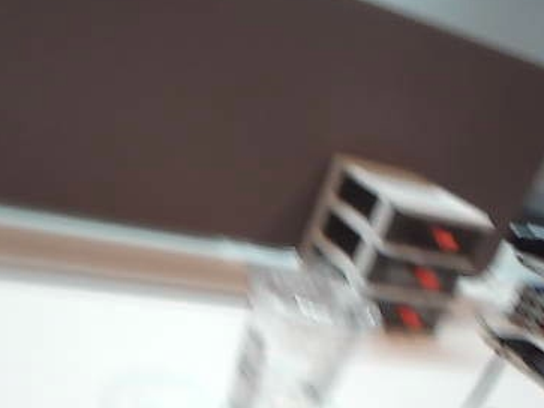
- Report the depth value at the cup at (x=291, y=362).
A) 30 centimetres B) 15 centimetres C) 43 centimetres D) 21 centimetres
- C) 43 centimetres
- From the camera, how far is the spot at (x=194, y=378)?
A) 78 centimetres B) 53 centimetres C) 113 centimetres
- B) 53 centimetres
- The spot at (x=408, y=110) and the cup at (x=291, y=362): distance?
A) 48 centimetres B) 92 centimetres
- A) 48 centimetres
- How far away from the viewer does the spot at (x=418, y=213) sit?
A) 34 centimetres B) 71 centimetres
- B) 71 centimetres
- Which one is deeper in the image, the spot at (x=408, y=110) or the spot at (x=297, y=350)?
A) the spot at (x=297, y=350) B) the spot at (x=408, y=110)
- B) the spot at (x=408, y=110)
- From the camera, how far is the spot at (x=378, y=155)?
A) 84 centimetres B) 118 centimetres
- A) 84 centimetres
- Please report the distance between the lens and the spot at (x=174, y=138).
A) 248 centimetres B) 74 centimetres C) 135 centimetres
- B) 74 centimetres
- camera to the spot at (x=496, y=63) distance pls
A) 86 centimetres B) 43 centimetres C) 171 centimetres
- A) 86 centimetres
